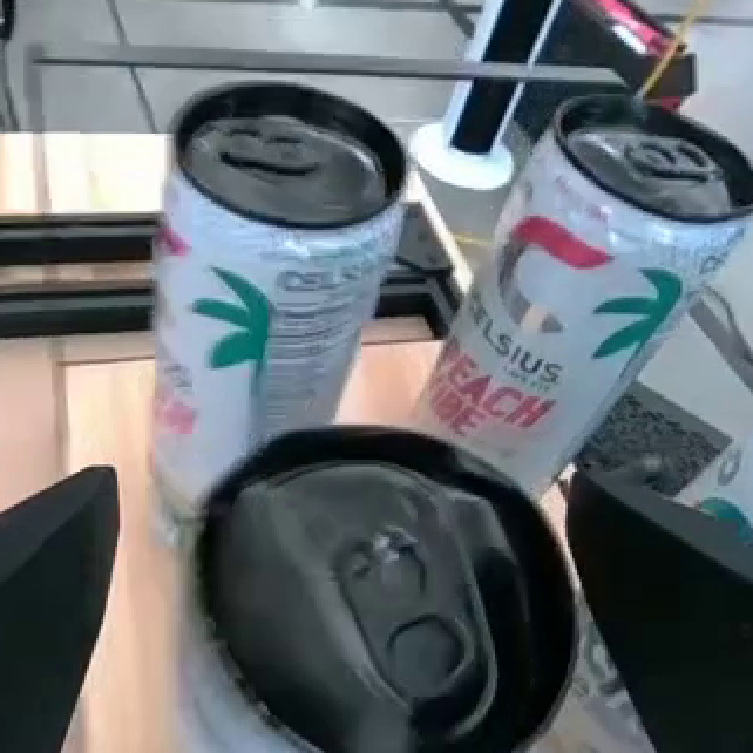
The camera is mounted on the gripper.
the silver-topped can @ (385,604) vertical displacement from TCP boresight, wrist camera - 5 millimetres down
